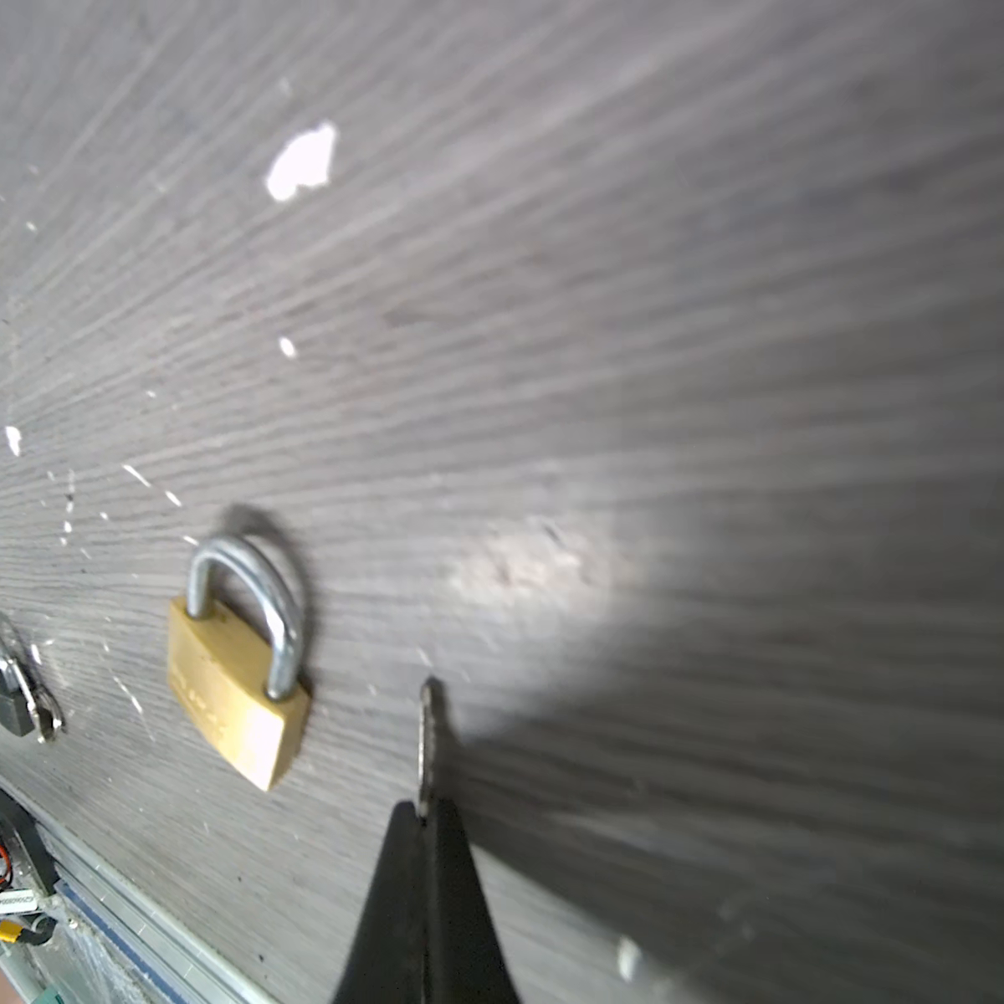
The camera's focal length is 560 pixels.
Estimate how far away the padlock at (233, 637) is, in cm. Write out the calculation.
True span: about 5.1 cm
Edge pixels: (223, 535), (248, 779)
Span in pixels = sqrt((248 - 223)^2 + (779 - 535)^2) = 245 px
Distance = focal length * true span / span in pixels = 560 * 5.1 / 245 = 11.7 cm
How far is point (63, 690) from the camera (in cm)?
21.8
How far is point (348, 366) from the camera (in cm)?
7.7
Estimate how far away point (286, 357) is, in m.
0.084
